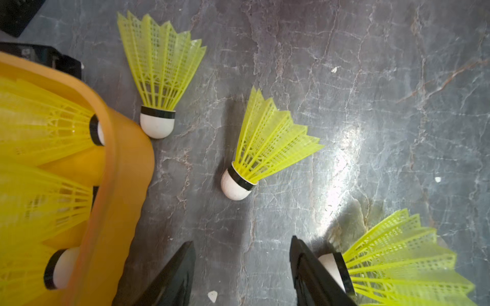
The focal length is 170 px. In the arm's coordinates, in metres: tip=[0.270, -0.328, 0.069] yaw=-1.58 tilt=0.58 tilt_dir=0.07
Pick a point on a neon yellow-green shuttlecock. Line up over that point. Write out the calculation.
Neon yellow-green shuttlecock: pixel (46, 125)
Spot straight below the gripper: (246, 219)
Gap right in the image ~ -0.139 m
Gap up in the image ~ 0.071 m
Image right, in the arm's axes = (cos(yaw), sin(yaw)) = (cos(-1.58), sin(-1.58)) = (-0.009, -1.000)
Image up, in the arm's axes = (-sin(yaw), cos(yaw)) = (1.000, -0.009)
Move = gap right * image right + gap up * image up = -0.139 * (-0.009, -1.000) + 0.071 * (1.000, -0.009) = (0.072, 0.138) m
Goal = tip + move = (0.270, -0.328) + (0.072, 0.138) = (0.342, -0.190) m
Length of the move = sqrt(0.072**2 + 0.138**2) = 0.156 m
Lined up to begin with (within 0.02 m)? 0.156 >= 0.02, so no
